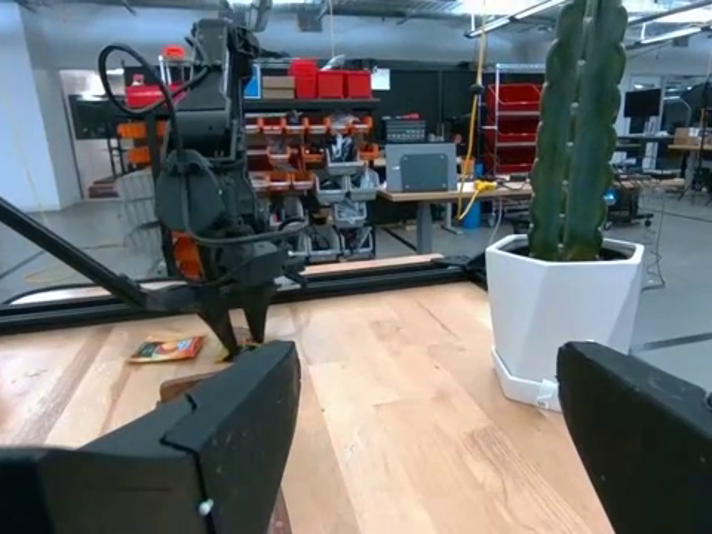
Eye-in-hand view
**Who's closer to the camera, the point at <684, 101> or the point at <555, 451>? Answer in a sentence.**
That's the point at <555, 451>.

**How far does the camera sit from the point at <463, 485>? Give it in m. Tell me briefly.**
Around 0.34 m.

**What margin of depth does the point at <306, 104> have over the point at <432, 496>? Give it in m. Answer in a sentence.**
The gap is 1.80 m.

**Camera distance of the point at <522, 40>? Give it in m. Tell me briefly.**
About 4.90 m from the camera.

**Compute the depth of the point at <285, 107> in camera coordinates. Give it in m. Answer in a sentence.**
The point at <285, 107> sits about 2.14 m away.

